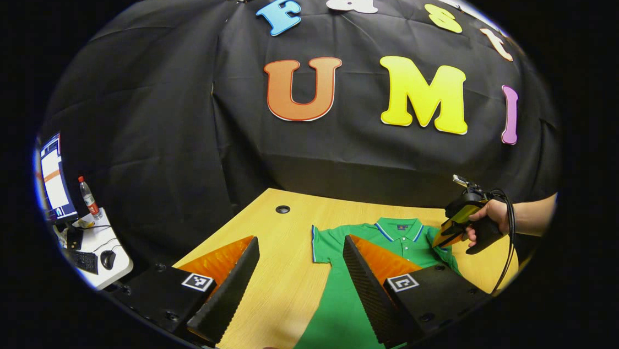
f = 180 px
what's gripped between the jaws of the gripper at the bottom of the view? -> nothing, the jaws are open
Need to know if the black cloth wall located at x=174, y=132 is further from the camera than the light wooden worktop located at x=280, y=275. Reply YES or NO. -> YES
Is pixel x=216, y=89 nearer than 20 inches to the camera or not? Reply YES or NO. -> NO
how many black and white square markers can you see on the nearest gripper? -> there are two square markers, one on each side.
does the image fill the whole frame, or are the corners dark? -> the corners are dark, fisheye style
